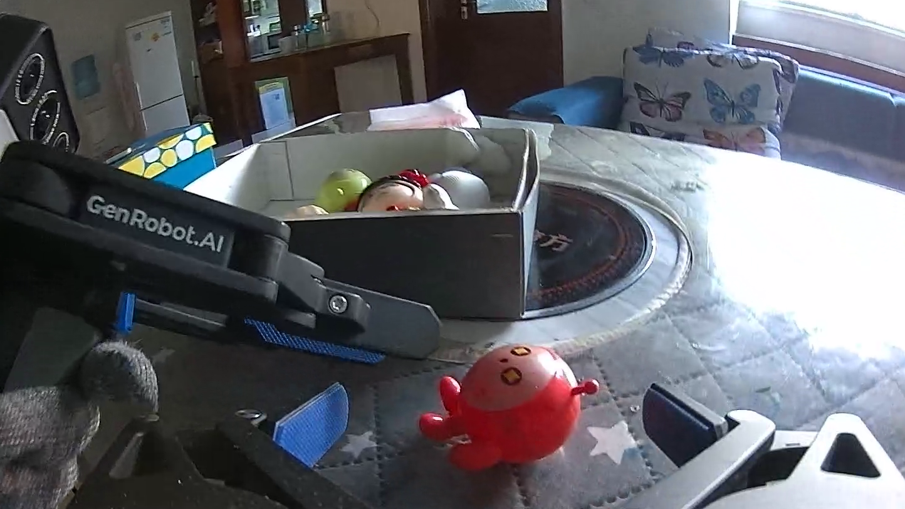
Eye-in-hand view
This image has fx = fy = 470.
the red round toy real width (millimeters) = 47
range to the blue patterned box at <173, 152> (millimeters) = 462
distance the grey cardboard box at <469, 254> to the round dark hotplate at <596, 247> (millimeters) = 134
the grey cardboard box at <469, 254> depth (millimeters) = 263
